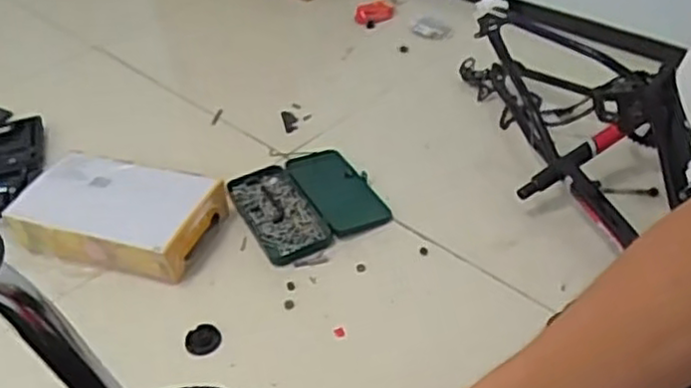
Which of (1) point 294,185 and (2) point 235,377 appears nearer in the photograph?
(2) point 235,377

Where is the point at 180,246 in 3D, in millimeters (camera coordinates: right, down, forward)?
(-277, 88, 1184)

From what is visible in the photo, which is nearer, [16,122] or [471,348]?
[471,348]

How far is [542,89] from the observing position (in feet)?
4.865

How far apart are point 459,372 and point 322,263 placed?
1.000 ft

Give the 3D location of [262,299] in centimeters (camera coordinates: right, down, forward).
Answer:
(-13.7, 17.5, 116.3)

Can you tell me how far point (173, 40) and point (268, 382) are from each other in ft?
3.492

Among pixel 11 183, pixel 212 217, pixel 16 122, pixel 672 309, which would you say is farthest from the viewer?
pixel 16 122

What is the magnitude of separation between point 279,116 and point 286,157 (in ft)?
0.525

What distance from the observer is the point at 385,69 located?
1.673 metres

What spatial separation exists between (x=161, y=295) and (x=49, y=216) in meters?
0.281

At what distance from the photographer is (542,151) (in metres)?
1.279

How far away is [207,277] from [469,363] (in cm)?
45.7

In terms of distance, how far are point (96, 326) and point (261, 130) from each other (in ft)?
1.879

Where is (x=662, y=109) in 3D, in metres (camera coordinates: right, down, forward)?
(0.567, -0.150, 1.258)

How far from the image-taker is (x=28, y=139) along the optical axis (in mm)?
1526

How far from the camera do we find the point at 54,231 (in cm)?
124.5

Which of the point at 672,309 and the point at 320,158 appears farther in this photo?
the point at 320,158

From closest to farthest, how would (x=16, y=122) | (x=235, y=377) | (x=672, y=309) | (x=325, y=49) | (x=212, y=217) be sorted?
1. (x=672, y=309)
2. (x=235, y=377)
3. (x=212, y=217)
4. (x=16, y=122)
5. (x=325, y=49)

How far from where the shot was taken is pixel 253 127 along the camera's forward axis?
4.937 feet

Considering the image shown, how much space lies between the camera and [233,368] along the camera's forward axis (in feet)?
3.445

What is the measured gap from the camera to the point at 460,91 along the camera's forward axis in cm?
165.4

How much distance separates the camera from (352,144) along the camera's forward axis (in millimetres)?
1534
